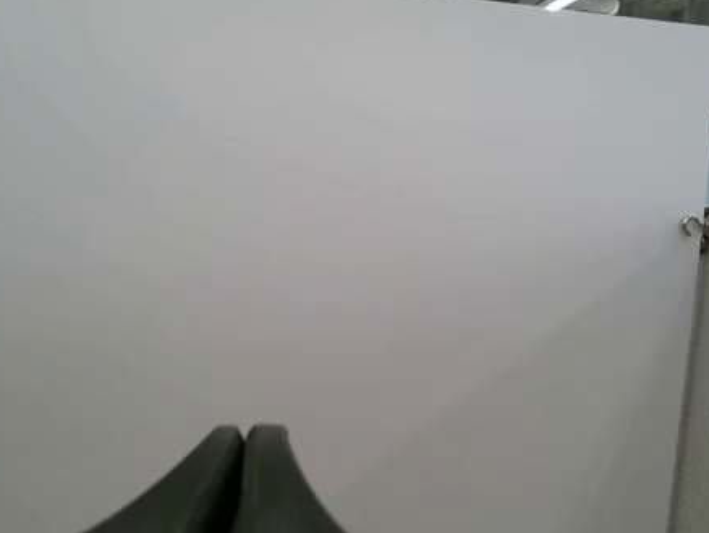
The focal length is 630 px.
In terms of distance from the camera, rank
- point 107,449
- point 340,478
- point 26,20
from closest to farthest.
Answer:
point 26,20, point 107,449, point 340,478

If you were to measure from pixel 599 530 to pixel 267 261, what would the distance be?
13.75 inches

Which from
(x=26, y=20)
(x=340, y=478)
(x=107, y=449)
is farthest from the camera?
(x=340, y=478)

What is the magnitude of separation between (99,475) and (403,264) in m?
0.259

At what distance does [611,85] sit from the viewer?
47.5cm

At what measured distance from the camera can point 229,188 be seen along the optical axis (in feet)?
1.372

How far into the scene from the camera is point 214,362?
429mm

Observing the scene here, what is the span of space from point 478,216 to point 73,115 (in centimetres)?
28.4

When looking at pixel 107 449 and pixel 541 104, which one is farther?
pixel 541 104

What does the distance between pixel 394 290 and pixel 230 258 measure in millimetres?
118

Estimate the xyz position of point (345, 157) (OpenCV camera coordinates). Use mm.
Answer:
(-7, -74, 434)

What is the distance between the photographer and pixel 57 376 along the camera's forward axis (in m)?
0.407

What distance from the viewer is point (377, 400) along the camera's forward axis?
1.507 feet

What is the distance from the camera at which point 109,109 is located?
0.396m

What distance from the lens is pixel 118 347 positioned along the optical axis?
1.356ft

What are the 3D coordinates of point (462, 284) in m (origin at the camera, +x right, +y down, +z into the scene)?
(0.078, 0.013, 0.464)

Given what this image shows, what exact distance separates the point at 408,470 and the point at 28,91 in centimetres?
37.1

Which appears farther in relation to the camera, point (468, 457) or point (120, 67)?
point (468, 457)

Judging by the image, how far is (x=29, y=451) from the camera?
1.340 feet

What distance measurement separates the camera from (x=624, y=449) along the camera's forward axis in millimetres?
510

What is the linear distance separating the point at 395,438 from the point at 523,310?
0.135 m

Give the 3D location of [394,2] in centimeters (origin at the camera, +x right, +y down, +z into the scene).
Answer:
(2.7, -17.9, 43.2)

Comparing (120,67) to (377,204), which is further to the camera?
(377,204)
